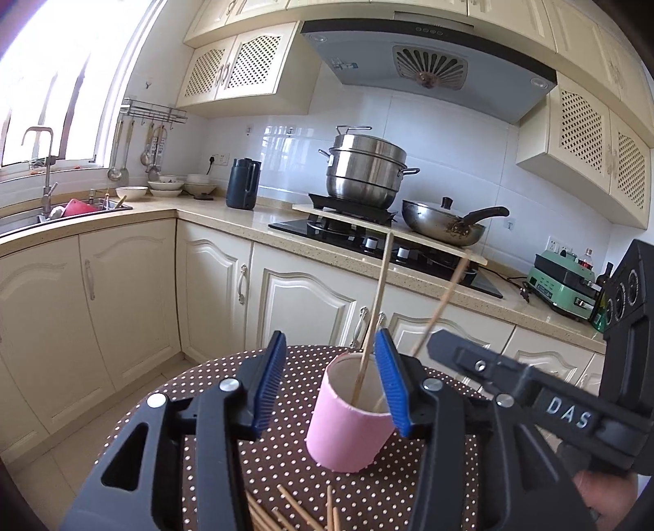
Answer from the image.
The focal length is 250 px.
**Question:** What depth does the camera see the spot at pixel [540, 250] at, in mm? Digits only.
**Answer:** 880

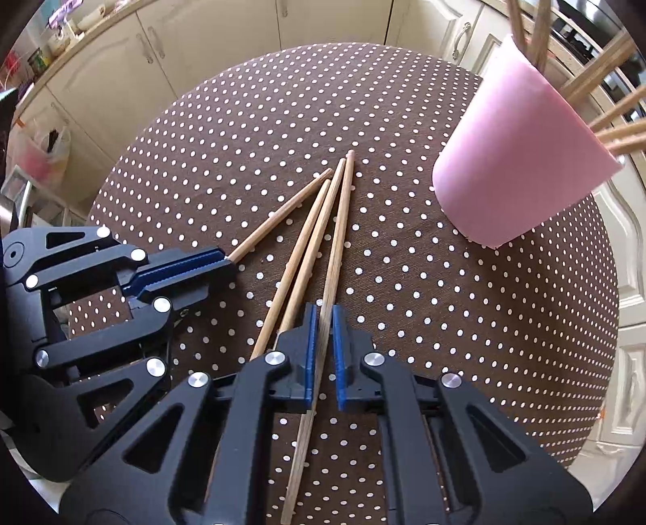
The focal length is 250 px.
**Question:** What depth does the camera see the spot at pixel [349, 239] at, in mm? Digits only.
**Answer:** 135

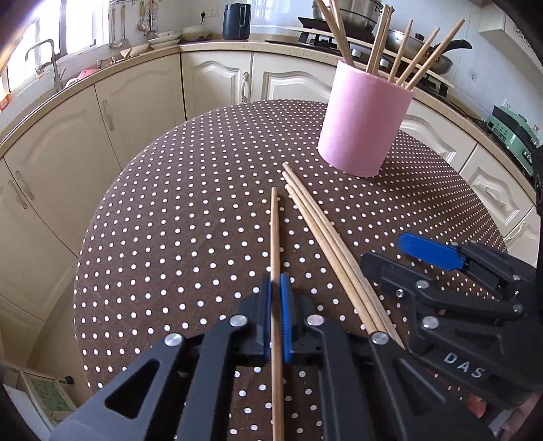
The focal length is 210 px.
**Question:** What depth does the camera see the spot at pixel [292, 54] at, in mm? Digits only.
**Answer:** 483

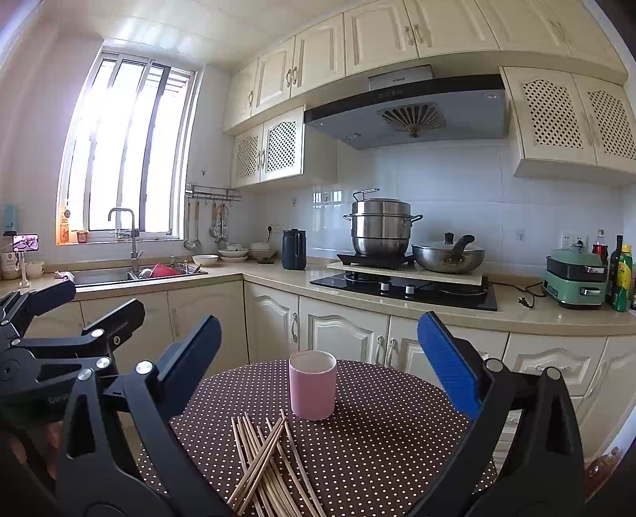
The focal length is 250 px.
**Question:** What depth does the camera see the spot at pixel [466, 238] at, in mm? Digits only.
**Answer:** 572

